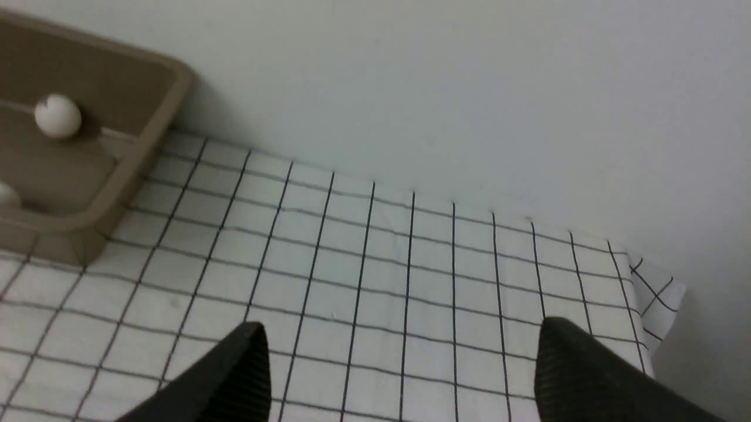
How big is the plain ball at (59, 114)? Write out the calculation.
Real span ≈ 4.5 cm
Endpoints: (39, 128), (75, 104)
Span in pixels = √((75 - 39)² + (128 - 104)²) = 43 px
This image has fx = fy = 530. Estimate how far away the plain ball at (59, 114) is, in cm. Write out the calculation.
Depth = focal length · real span / span in pixels = 530 · 4.5 / 43 = 55.5 cm
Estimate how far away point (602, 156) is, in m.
0.555
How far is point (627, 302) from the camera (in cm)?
58.4
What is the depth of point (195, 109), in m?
0.586
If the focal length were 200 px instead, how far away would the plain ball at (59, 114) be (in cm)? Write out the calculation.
Depth = focal length · real span / span in pixels = 200 · 4.5 / 43 = 20.9 cm
